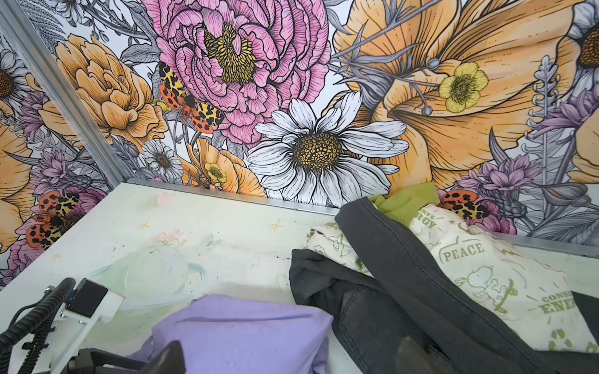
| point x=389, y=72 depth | 41cm |
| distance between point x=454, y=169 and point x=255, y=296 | 41cm |
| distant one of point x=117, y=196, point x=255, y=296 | Point x=117, y=196 |
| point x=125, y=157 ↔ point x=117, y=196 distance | 12cm |
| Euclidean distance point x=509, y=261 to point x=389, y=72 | 29cm |
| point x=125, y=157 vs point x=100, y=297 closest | Point x=100, y=297 |
